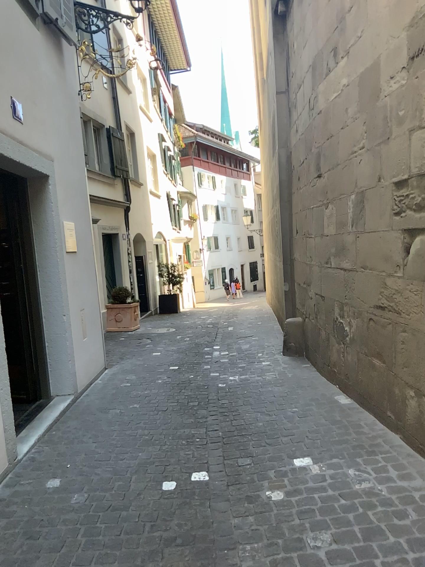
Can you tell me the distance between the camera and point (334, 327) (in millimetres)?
4316

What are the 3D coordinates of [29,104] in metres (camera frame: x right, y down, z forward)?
(-1.51, -1.46, 3.87)

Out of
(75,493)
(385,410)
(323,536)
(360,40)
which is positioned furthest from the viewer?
(360,40)

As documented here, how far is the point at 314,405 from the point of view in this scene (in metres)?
3.89

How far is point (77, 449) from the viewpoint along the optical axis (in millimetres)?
3283

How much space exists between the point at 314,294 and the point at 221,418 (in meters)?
1.82

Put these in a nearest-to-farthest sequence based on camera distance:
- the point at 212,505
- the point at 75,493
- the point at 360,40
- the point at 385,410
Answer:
the point at 212,505 < the point at 75,493 < the point at 385,410 < the point at 360,40

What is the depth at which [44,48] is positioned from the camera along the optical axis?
4.40 m

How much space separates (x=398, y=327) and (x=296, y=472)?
3.62ft

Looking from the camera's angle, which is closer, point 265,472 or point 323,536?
point 323,536

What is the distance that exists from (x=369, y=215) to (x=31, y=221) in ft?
9.65

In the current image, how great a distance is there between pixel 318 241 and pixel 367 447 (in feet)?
7.37

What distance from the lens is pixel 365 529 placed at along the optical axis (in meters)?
2.15

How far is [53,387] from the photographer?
4.42 meters

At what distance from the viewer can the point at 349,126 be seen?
144 inches

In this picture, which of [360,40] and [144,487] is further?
[360,40]

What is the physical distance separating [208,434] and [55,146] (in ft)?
9.70

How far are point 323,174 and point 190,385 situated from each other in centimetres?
242

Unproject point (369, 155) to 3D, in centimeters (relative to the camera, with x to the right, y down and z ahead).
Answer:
(110, -89, 332)

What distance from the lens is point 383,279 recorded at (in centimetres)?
322

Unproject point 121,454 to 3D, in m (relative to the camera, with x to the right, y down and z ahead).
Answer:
(-0.62, 1.16, 3.18)

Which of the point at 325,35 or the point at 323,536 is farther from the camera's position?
the point at 325,35

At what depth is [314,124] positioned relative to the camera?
4648mm
